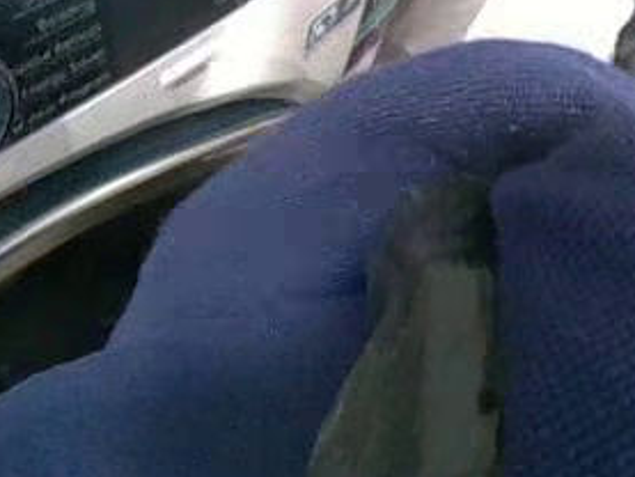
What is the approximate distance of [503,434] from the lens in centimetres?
6.1

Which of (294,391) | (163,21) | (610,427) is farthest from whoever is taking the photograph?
(163,21)

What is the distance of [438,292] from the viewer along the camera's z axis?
0.234 feet

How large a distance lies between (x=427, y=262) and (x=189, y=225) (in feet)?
0.206

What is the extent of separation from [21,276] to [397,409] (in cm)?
33.0

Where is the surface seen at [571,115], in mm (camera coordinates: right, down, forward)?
(25, -12, 90)

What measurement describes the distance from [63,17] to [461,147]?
23.9 cm

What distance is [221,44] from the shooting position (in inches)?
15.63

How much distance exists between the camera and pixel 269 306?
0.111m

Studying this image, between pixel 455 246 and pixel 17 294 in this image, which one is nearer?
pixel 455 246

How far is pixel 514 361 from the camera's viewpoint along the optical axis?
2.49 inches

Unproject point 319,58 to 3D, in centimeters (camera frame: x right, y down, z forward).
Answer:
(0.1, -9.3, 48.4)

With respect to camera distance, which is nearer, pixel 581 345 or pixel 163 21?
pixel 581 345

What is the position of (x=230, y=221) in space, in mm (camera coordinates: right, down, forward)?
(-11, -2, 124)

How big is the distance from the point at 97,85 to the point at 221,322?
0.252 meters

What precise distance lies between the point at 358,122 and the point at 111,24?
0.240m

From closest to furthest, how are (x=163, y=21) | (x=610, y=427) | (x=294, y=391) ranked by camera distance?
(x=610, y=427)
(x=294, y=391)
(x=163, y=21)

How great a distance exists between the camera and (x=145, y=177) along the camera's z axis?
1.246ft

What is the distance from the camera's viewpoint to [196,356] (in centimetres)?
11.3

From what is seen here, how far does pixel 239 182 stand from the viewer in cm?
12.8

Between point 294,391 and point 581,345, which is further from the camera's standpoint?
point 294,391

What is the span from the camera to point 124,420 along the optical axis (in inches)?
4.63

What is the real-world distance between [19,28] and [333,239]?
22.0cm
